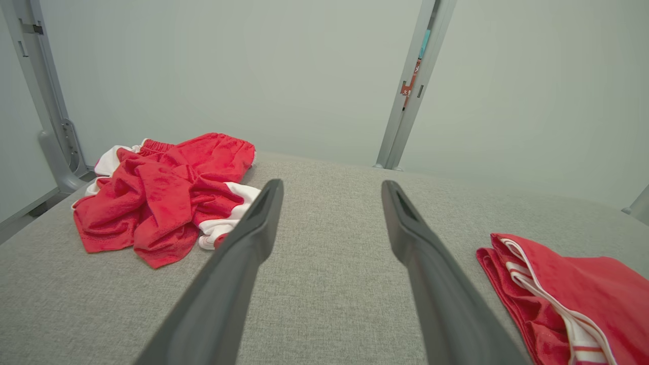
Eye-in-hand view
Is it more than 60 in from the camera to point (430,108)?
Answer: No.
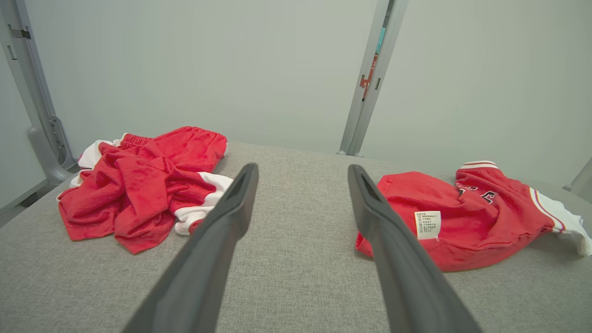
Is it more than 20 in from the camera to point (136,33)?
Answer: Yes.
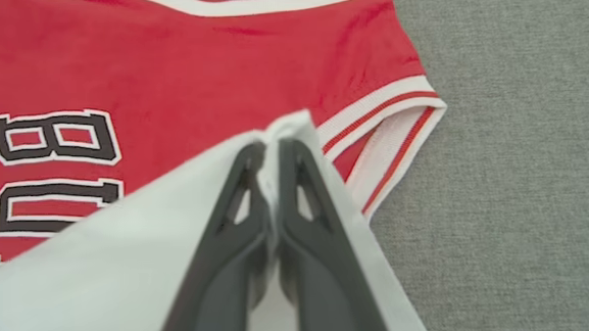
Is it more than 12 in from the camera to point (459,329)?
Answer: No.
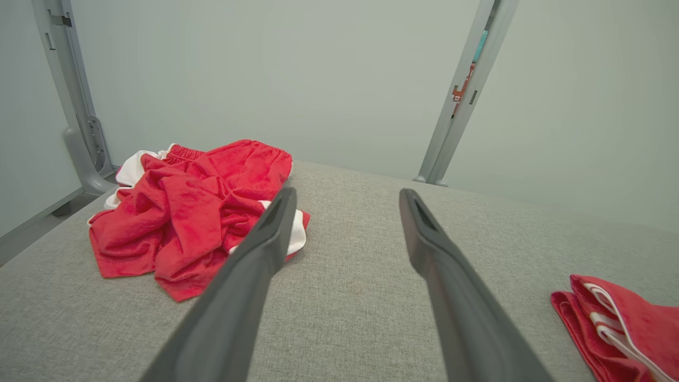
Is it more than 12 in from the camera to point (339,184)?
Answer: Yes.
